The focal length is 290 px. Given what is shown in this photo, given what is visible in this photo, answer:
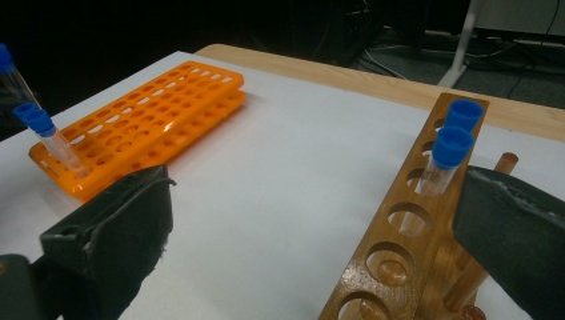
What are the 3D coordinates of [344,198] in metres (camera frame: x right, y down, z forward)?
(0.060, 0.037, 0.279)

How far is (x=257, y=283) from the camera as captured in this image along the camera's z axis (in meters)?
0.23

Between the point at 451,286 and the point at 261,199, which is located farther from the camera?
the point at 261,199

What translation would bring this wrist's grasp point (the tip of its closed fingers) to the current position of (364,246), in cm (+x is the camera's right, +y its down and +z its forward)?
(3.4, 3.8, 3.6)

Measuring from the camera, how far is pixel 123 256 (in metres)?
0.06

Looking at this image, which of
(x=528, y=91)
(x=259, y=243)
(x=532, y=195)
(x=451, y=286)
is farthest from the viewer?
(x=528, y=91)

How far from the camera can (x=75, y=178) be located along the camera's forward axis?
278 mm

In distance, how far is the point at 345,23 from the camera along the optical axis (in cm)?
157.9

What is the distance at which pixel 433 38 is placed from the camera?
188.6 centimetres

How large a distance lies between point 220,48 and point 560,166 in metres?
0.60

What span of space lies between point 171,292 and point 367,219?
176 mm

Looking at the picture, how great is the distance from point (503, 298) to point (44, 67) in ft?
4.05

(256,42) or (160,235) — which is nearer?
(160,235)

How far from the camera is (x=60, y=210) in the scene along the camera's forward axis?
317mm

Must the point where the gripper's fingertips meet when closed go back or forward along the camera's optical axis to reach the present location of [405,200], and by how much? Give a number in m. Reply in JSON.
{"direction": "forward", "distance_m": 0.052}

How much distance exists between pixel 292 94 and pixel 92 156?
0.873 feet

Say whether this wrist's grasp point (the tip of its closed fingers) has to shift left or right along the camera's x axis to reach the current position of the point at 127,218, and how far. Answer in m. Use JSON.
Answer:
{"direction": "left", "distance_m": 0.041}

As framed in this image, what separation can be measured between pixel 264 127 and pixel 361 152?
13.0 cm

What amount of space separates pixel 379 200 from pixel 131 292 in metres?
0.24

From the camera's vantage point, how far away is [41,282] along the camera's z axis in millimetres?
50

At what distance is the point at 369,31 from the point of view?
186.1 cm

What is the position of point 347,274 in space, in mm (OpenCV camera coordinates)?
(32, 55, 140)

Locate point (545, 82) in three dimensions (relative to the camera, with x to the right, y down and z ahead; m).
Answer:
(1.284, -0.378, 1.401)

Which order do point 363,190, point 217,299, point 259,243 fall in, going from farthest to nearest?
1. point 363,190
2. point 259,243
3. point 217,299

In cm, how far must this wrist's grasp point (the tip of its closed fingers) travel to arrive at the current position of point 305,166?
20.5

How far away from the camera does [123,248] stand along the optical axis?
2.40 inches

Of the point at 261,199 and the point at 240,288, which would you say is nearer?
the point at 240,288
